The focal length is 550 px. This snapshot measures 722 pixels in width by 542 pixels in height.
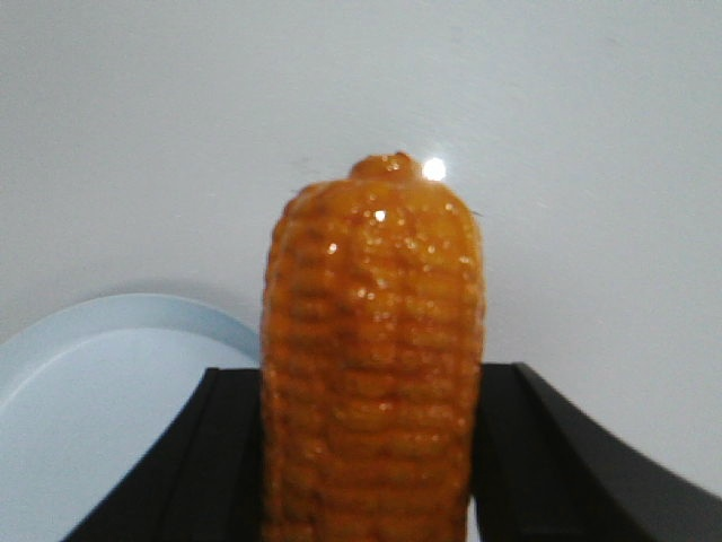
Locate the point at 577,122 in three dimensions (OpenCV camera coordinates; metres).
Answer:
(0.117, -0.072, 0.297)

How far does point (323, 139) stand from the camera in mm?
300

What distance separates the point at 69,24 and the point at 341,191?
317 millimetres

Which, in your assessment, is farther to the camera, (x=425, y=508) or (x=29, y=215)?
(x=29, y=215)

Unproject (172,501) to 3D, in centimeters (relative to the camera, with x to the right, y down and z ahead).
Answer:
(-2.5, 3.3, 7.7)

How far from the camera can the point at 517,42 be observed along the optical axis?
0.314 m

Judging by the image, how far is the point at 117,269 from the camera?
0.281 m

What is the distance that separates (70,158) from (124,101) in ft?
0.142

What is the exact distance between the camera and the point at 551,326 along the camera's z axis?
263mm

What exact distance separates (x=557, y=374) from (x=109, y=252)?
0.742 feet

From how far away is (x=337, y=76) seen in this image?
0.312m

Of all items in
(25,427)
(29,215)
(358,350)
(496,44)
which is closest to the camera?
(358,350)

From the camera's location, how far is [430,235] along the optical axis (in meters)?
0.092

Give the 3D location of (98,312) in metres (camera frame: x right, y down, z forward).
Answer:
(-0.125, 0.026, 0.271)

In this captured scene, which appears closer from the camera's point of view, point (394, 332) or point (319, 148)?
point (394, 332)

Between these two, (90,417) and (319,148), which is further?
(319,148)

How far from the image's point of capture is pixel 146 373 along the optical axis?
261 millimetres

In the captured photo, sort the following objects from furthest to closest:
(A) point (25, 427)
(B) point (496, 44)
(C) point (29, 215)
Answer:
(B) point (496, 44) → (C) point (29, 215) → (A) point (25, 427)

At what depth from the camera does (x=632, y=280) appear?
0.269 metres

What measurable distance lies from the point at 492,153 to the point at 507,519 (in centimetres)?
23.9

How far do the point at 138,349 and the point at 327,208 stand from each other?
0.205m

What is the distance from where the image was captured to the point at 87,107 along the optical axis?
0.313 meters
